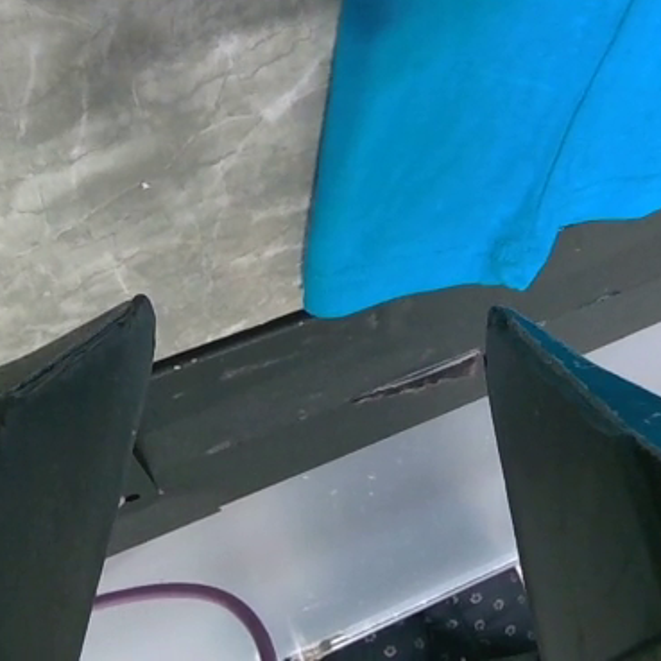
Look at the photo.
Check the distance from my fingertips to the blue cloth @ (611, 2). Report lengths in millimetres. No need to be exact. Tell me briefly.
My estimate: 131 mm.

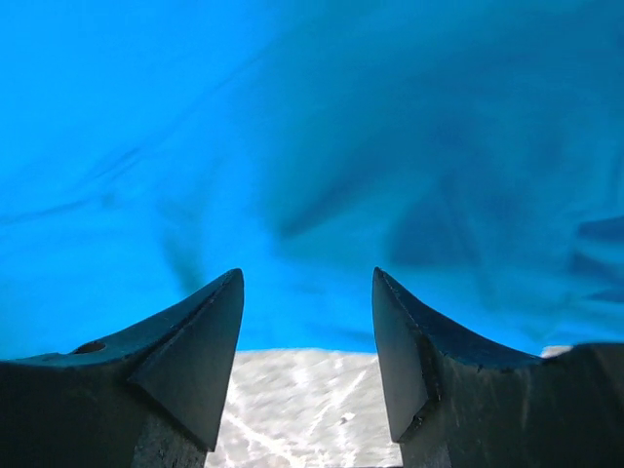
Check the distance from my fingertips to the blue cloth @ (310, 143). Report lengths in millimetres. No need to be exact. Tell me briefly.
My estimate: 52 mm.

